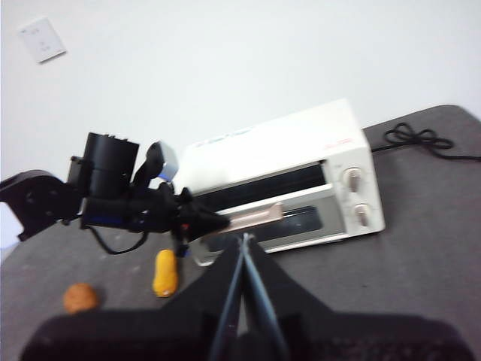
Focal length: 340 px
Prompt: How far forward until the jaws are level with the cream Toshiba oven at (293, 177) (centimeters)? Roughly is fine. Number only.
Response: 41

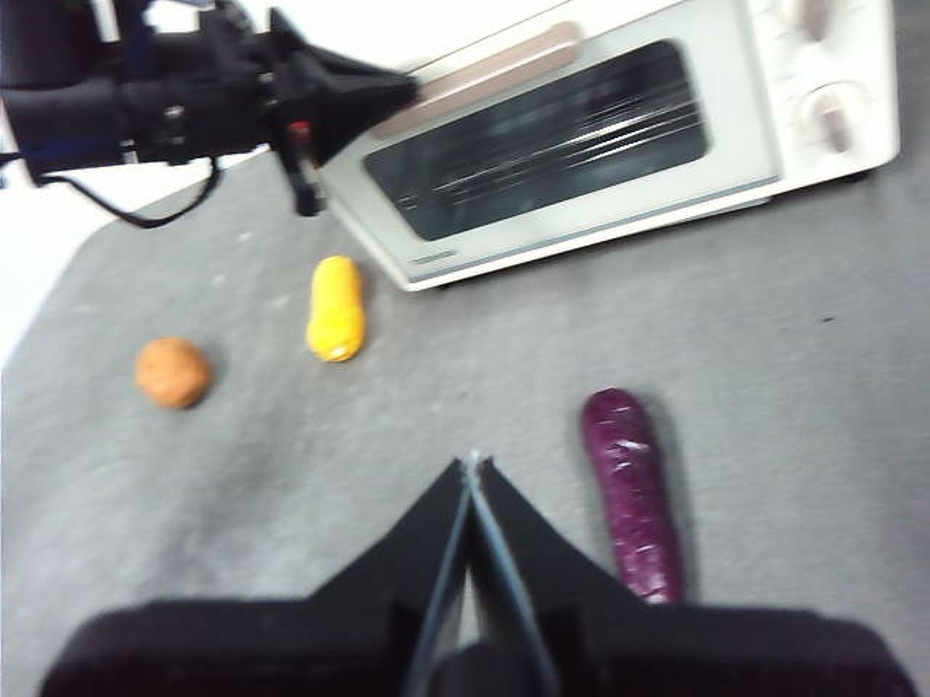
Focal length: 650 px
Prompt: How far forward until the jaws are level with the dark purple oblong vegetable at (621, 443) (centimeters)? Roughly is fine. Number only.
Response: 21

